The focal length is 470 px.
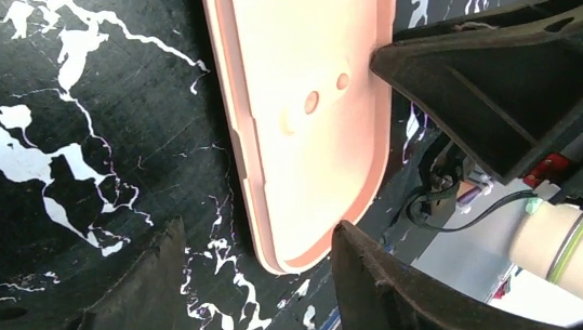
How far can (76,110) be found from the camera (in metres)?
0.130

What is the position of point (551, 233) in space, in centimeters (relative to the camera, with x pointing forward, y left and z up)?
(67.8, -36.6, -9.6)

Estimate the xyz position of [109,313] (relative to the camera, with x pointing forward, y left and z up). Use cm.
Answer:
(7.6, 3.1, -2.5)

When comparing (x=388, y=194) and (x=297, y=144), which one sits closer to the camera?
(x=297, y=144)

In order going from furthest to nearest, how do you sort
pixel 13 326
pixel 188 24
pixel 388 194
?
pixel 388 194
pixel 188 24
pixel 13 326

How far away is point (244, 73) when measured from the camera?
0.158 meters

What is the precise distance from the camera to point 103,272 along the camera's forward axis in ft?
0.310

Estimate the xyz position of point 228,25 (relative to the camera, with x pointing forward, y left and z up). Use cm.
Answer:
(14.6, 2.0, 4.4)

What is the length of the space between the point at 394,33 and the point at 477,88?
0.192ft

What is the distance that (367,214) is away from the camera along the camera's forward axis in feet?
1.001

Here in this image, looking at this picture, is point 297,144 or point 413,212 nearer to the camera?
point 297,144

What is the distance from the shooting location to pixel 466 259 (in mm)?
558

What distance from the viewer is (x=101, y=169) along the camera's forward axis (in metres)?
0.144

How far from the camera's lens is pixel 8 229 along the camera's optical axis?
5.04 inches

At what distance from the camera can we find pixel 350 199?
26.3 centimetres

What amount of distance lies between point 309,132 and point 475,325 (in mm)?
144

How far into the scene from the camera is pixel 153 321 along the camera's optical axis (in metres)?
0.107

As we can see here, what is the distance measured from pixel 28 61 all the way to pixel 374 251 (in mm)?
99

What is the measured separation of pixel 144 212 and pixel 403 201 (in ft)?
0.732

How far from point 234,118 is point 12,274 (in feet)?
0.281

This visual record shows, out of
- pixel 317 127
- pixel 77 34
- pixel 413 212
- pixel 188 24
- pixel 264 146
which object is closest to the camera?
pixel 77 34

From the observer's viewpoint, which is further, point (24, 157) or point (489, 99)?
point (489, 99)

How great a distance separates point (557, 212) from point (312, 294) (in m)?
0.532
